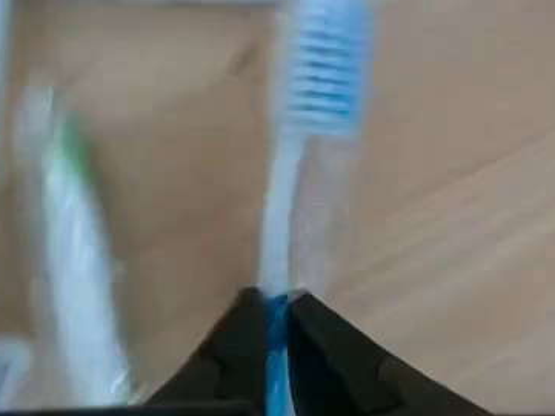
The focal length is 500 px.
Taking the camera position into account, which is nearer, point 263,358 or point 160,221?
point 263,358

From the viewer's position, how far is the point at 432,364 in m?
0.131

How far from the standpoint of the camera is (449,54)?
12.1 cm

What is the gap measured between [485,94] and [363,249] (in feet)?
0.154

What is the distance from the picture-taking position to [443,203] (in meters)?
0.126

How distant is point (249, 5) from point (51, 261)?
73mm

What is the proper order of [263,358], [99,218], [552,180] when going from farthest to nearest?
1. [552,180]
2. [99,218]
3. [263,358]

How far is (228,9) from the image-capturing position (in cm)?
11.0

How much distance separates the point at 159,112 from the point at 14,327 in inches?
2.37

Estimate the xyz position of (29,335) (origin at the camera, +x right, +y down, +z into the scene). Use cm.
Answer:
(-5.8, 3.0, 11.1)

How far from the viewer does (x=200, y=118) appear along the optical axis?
0.112m

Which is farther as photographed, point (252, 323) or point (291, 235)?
point (291, 235)

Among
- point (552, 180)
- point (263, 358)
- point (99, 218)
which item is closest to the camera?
point (263, 358)

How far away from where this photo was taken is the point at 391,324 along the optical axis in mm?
127

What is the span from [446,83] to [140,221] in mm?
79

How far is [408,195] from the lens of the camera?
124mm

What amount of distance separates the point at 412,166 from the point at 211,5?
0.196ft

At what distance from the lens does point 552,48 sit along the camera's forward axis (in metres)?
0.126

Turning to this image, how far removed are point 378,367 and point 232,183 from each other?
0.057m

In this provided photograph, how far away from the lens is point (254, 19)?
112 mm

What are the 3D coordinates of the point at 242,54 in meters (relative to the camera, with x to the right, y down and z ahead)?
(-0.008, -0.034, 0.112)

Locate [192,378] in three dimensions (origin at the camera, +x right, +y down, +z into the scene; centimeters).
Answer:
(-1.2, 2.3, 6.6)
